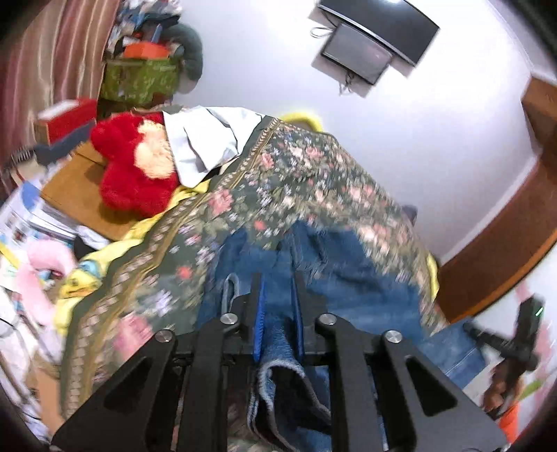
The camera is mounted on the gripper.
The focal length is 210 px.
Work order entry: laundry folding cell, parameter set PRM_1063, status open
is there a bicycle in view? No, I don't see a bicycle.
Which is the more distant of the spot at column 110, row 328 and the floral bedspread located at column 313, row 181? floral bedspread located at column 313, row 181
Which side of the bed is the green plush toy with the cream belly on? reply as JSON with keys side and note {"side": "left", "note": "the plush toy is red, not green"}
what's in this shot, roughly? A cluttered bedroom seen past a dark gripper, with blue clothing laid out on a floral-covered bed and piles of stuff to the left.
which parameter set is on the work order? The work order lists parameter set PRM_1063.
